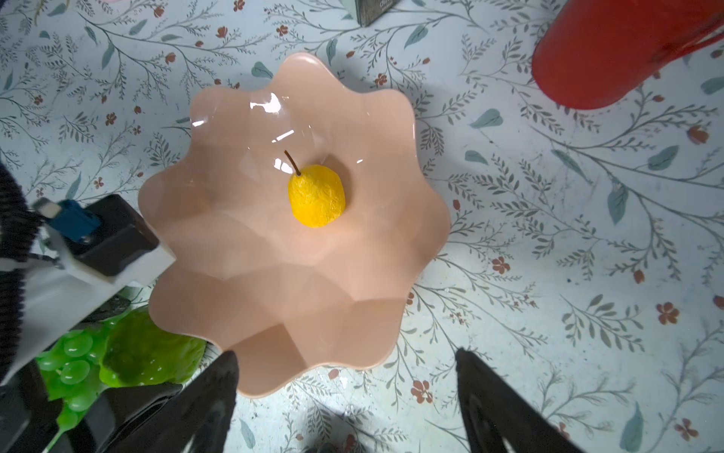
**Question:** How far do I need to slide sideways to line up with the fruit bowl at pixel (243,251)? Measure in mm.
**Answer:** Left 102 mm

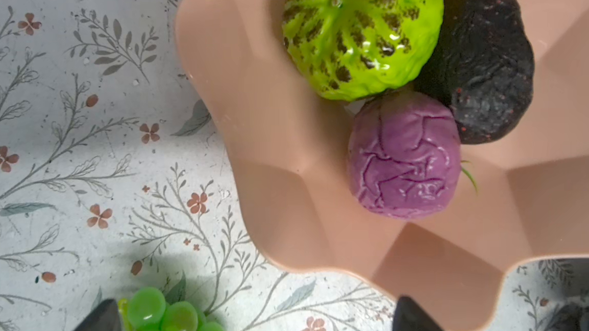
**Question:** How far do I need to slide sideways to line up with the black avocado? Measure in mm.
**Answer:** Right 118 mm

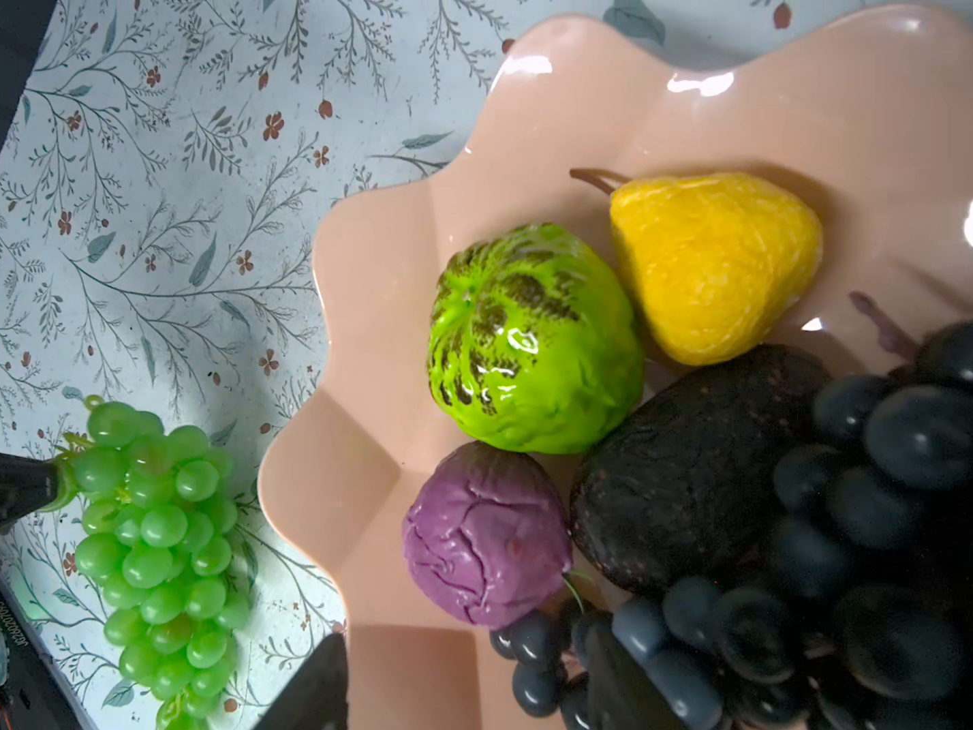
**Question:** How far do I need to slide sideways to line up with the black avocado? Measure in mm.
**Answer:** Right 64 mm

